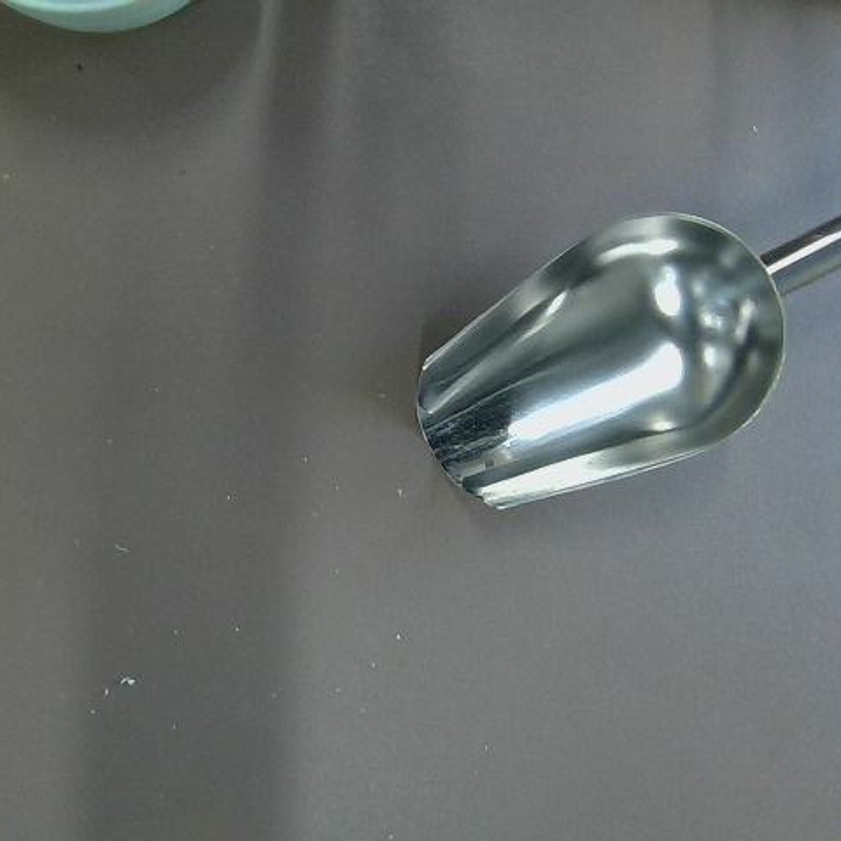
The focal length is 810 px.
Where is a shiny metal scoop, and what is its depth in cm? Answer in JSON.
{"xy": [610, 360], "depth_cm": 33.3}
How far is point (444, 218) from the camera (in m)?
0.359
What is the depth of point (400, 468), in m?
0.356
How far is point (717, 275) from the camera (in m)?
0.326
